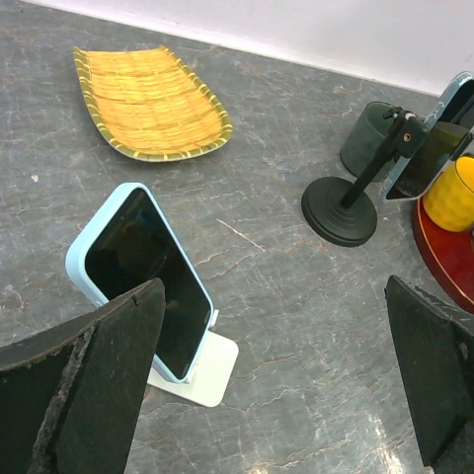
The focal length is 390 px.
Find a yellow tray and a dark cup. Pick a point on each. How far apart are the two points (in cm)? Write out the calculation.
Yellow tray: at (151, 108), depth ≈ 51.7 cm
Dark cup: at (368, 132), depth ≈ 54.4 cm
Offset in the image plane ≈ 29.9 cm
Depth offset = 54.4 − 51.7 = 2.7 cm
Straight-line distance = √(offset in the image plane² + depth offset²) = √(29.9² + 2.7²) = 30.0 cm
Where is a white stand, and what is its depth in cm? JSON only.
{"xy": [204, 389], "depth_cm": 35.1}
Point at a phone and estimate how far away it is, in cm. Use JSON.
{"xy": [469, 94], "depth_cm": 35.6}
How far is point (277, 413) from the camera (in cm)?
37.0
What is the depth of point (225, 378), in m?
0.36
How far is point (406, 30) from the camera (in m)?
0.74
